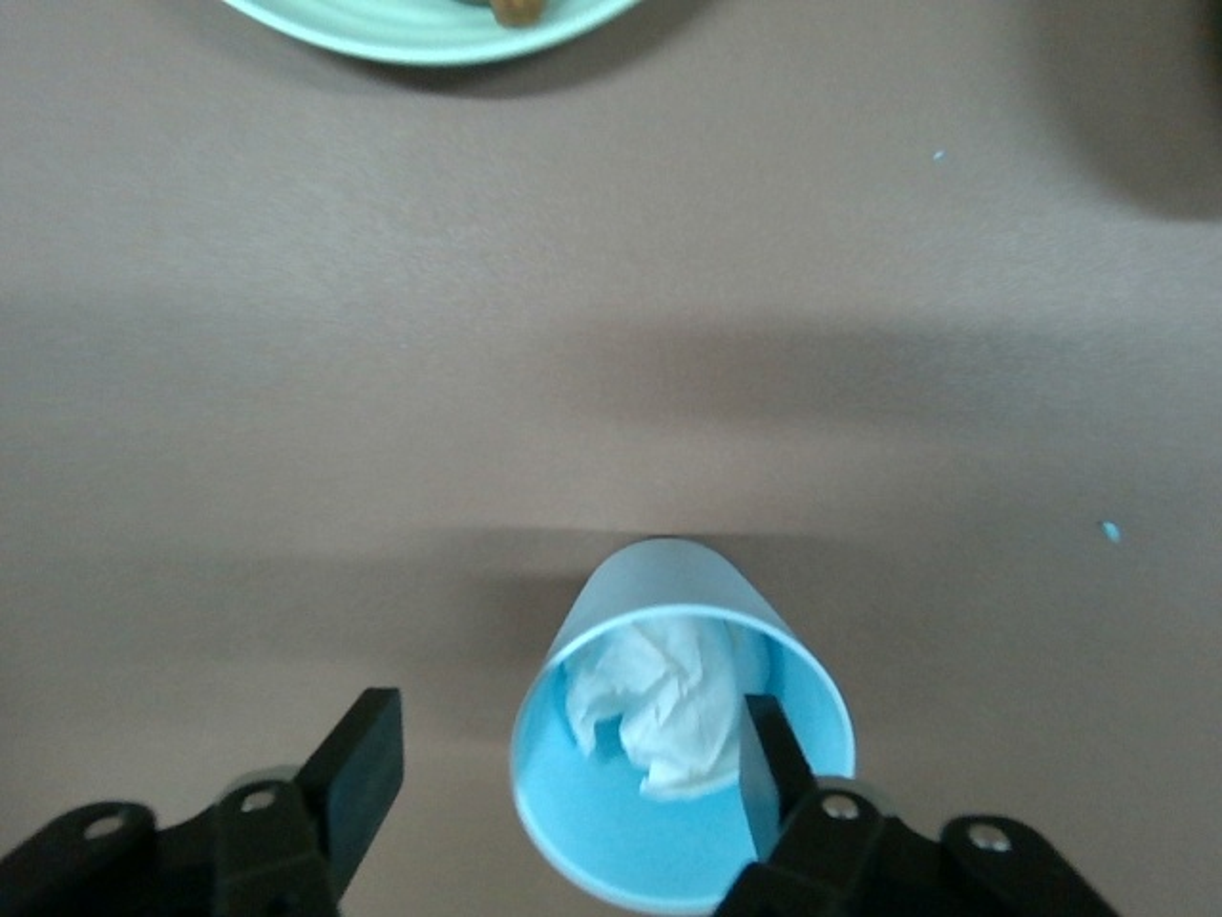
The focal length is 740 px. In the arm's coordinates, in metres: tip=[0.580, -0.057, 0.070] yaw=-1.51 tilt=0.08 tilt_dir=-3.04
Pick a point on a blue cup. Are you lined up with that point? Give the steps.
Blue cup: at (642, 854)
Where the gripper would land: (579, 663)
Error right in the picture ≈ 0.017 m
Error up in the picture ≈ -0.039 m
Picture right, in the arm's axes = (cos(yaw), sin(yaw)) = (cos(-1.51), sin(-1.51)) = (0.061, -0.998)
Picture up, in the arm's axes = (-sin(yaw), cos(yaw)) = (0.998, 0.061)
Move = error right × picture right + error up × picture up = 0.017 × (0.061, -0.998) + (-0.039) × (0.998, 0.061) = (-0.038, -0.019) m
Target = tip + move = (0.580, -0.057) + (-0.038, -0.019) = (0.542, -0.076) m
Distance to move = √((-0.038)² + (-0.019)²) = 0.042 m
Lined up (within 0.02 m)? 0.042 ≥ 0.02, so no
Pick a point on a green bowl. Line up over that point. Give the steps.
Green bowl: at (430, 33)
Where the gripper would land: (579, 663)
Error right in the picture ≈ -0.036 m
Error up in the picture ≈ 0.171 m
Picture right, in the arm's axes = (cos(yaw), sin(yaw)) = (cos(-1.51), sin(-1.51)) = (0.061, -0.998)
Picture up, in the arm's axes = (-sin(yaw), cos(yaw)) = (0.998, 0.061)
Move = error right × picture right + error up × picture up = -0.036 × (0.061, -0.998) + 0.171 × (0.998, 0.061) = (0.168, 0.046) m
Target = tip + move = (0.580, -0.057) + (0.168, 0.046) = (0.748, -0.011) m
Distance to move = √(0.168² + 0.046²) = 0.174 m
Already lined up (within 0.02 m)? 0.174 ≥ 0.02, so no
